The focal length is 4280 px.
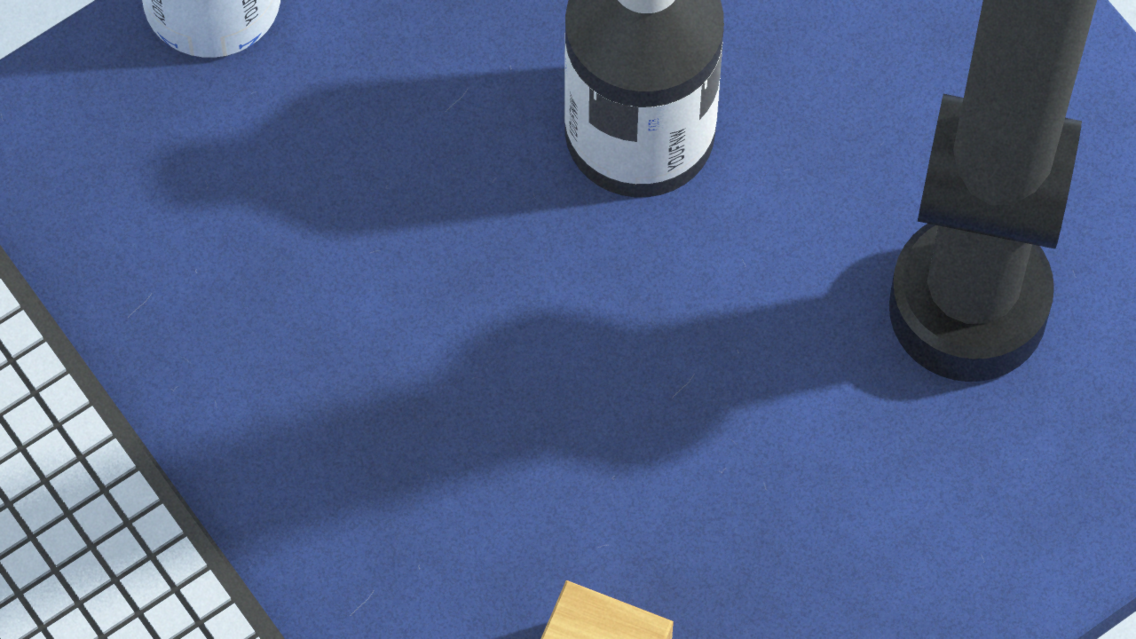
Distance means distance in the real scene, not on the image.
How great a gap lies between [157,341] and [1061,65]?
1.638 feet

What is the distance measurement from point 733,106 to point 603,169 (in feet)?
0.251

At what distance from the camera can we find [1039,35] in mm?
1589

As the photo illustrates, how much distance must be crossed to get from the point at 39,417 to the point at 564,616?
25.8 cm

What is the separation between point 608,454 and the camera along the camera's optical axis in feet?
6.299

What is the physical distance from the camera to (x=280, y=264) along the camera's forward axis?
195.6 cm

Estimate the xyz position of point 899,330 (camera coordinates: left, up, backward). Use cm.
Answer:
(-14.9, -0.5, -192.8)

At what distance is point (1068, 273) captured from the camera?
1.955 m

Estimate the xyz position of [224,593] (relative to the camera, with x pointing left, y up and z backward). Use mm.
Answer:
(150, -120, -1876)

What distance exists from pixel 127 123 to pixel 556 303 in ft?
0.717

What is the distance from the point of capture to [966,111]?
1721mm

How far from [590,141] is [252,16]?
0.170 metres

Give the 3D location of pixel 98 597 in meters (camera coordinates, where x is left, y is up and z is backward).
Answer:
(0.205, -0.122, -1.875)

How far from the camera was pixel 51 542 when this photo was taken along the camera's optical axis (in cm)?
188.5

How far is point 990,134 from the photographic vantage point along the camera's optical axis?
170.8 cm

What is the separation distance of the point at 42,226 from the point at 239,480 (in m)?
0.156

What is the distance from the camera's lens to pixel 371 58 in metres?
1.997

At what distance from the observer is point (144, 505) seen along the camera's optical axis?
6.206 ft
